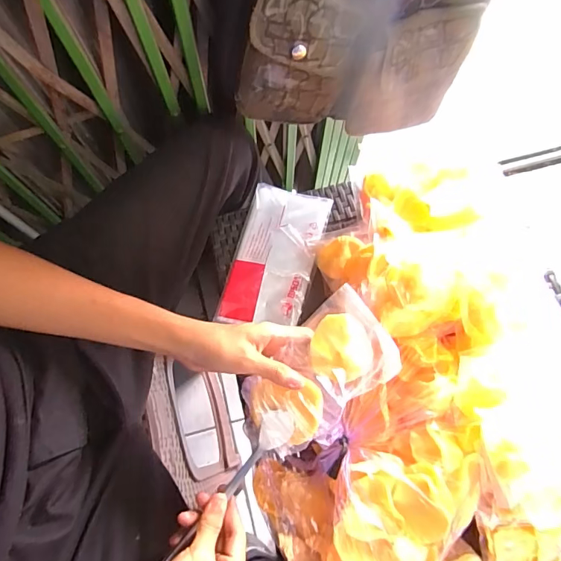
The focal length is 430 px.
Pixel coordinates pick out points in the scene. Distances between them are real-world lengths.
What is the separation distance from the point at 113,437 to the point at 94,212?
25.3 centimetres

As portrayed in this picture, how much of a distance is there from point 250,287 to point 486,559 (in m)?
0.393

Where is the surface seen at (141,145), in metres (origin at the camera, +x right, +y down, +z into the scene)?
(-0.216, -0.210, 0.649)

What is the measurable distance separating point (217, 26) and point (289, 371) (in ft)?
1.314

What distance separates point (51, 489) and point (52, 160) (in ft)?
1.947

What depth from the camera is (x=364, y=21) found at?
1.341 ft

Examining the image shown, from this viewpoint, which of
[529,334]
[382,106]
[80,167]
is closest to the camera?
[382,106]

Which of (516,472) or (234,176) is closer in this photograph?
(516,472)

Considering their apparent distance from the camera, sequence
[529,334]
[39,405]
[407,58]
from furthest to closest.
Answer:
[529,334], [407,58], [39,405]

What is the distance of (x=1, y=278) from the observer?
1.161 feet

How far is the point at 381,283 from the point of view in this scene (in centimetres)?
47.8

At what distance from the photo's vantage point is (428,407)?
448 millimetres

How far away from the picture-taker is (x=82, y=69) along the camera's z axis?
1.607 feet

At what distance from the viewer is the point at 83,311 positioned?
0.384m

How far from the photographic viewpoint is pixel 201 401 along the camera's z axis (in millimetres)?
964

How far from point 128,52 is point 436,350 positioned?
1.847 ft

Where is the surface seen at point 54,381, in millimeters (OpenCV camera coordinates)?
(-210, 93, 391)

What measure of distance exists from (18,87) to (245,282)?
35.6cm

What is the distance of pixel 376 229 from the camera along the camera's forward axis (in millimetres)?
491

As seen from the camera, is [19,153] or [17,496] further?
[19,153]

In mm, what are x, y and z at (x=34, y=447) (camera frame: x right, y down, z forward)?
(-206, 139, 354)

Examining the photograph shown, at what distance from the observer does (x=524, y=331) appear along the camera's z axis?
21.36 inches

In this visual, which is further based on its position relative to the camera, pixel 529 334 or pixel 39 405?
pixel 529 334
